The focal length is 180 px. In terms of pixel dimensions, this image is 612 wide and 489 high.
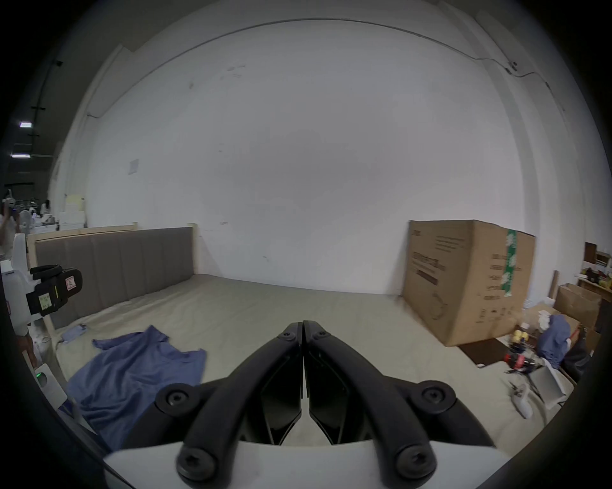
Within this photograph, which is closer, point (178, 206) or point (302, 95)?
point (302, 95)

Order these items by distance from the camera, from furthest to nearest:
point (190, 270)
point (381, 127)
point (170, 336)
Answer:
point (190, 270) → point (381, 127) → point (170, 336)

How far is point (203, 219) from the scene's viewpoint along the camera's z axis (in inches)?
48.54

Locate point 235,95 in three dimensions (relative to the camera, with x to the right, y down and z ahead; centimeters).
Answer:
(-58.3, -124.1, 108.3)

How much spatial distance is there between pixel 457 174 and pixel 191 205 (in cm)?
205.7

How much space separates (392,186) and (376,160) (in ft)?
0.64

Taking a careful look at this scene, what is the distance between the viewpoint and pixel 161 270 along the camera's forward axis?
0.88 m

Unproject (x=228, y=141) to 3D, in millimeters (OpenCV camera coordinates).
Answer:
(-583, -779, 1139)

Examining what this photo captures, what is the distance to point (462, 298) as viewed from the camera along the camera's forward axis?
490 mm

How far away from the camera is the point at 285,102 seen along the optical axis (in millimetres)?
1056

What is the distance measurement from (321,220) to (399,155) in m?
0.70

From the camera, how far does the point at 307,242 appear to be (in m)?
1.16

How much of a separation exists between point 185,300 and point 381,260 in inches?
46.40

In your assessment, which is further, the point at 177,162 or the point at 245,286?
the point at 177,162

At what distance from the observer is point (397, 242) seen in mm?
1088

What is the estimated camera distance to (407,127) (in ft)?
3.19

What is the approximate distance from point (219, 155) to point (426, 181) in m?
1.50

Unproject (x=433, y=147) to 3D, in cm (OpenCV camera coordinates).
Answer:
(90.6, -69.9, 96.6)

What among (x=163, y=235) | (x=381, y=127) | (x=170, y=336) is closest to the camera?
(x=170, y=336)

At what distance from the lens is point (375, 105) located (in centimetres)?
98.4

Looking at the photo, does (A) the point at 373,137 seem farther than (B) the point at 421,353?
Yes

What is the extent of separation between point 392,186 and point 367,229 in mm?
335

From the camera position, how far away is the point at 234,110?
110.2 cm
